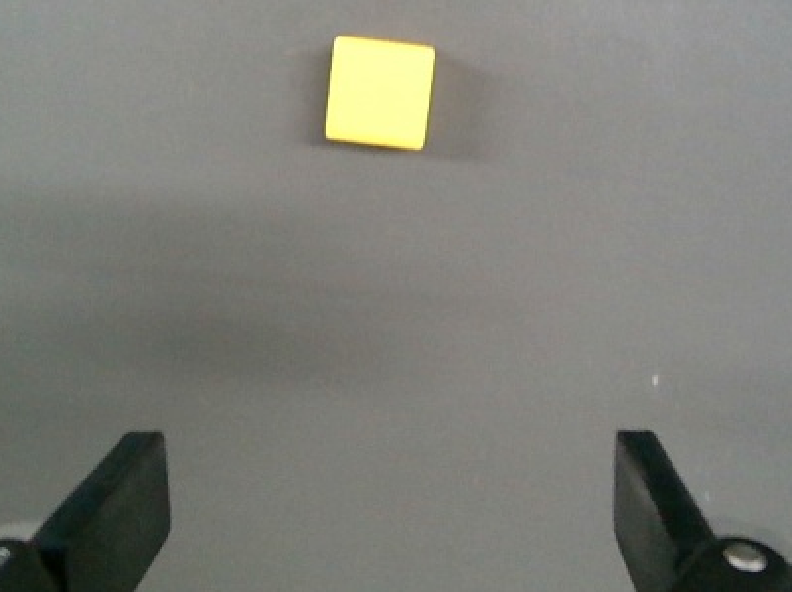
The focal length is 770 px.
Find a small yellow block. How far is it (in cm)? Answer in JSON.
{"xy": [378, 81], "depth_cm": 37.5}
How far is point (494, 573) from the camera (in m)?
0.480
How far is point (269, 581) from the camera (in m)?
0.481
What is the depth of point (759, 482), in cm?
47.0
